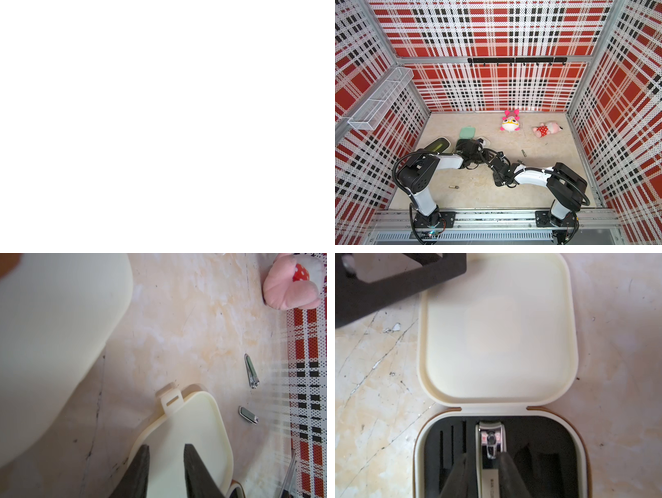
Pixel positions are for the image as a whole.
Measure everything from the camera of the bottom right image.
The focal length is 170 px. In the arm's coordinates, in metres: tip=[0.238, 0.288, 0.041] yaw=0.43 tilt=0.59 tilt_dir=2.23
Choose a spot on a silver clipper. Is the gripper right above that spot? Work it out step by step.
Silver clipper: at (491, 439)
Spot straight below the gripper: (486, 455)
Error right in the image: about 0.004 m
Error up in the image: about 0.010 m
Image right, in the arm's axes = (cos(yaw), sin(yaw)) = (cos(0.43), sin(0.43)) = (0.909, 0.417)
Image up, in the arm's axes = (-sin(yaw), cos(yaw)) = (-0.417, 0.909)
Move = error right * image right + error up * image up = 0.004 * (0.909, 0.417) + 0.010 * (-0.417, 0.909) = (-0.001, 0.011) m
Goal = tip + move = (0.238, 0.288) + (-0.001, 0.011) = (0.237, 0.299) m
Length of the move = sqrt((-0.001)^2 + 0.011^2) = 0.011 m
Lined up (within 0.02 m)? 0.011 < 0.02, so yes
